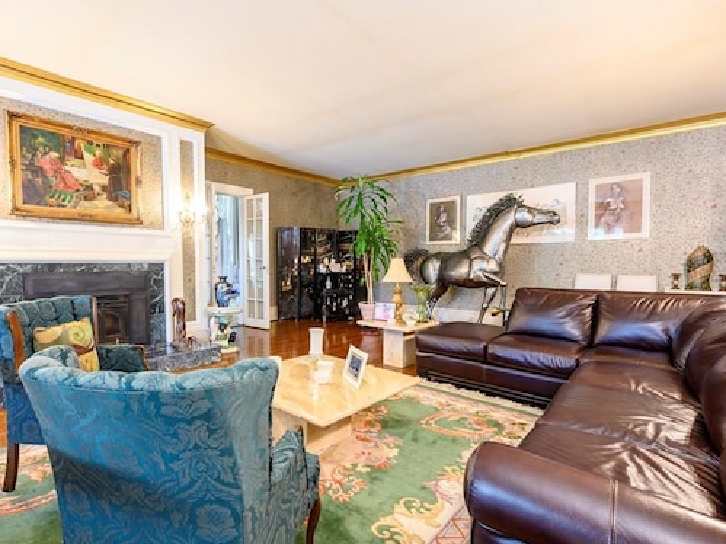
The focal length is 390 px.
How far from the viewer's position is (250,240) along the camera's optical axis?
6.38 metres

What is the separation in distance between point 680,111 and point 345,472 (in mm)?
5042

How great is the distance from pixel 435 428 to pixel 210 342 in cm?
274

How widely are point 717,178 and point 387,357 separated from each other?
4.14 metres

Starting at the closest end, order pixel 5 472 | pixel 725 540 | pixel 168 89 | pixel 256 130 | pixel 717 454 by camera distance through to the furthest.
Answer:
pixel 725 540 → pixel 717 454 → pixel 5 472 → pixel 168 89 → pixel 256 130

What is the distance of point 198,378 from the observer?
79 cm

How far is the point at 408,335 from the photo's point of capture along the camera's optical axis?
162 inches

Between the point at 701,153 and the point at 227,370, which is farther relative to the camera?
the point at 701,153

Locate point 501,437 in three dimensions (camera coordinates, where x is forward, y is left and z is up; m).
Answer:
(2.49, -0.85, -1.04)

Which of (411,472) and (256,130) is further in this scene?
(256,130)

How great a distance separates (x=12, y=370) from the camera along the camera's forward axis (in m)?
1.66

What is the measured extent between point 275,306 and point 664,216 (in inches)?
216

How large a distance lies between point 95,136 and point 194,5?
2030 millimetres

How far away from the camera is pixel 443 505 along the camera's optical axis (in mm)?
1799

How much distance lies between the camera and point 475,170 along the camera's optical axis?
6277 mm

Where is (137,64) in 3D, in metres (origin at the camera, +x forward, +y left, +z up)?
(3.09, 1.87, 1.70)

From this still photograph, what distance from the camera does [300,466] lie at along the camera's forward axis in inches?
48.7

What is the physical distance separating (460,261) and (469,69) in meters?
2.75

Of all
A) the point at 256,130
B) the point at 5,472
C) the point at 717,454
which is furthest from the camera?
the point at 256,130

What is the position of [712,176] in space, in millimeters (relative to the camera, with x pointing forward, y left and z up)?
(4752, -3826, 1037)

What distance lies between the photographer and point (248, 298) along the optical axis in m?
6.49

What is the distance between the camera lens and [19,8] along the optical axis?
2343 mm

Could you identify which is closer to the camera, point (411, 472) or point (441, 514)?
point (441, 514)
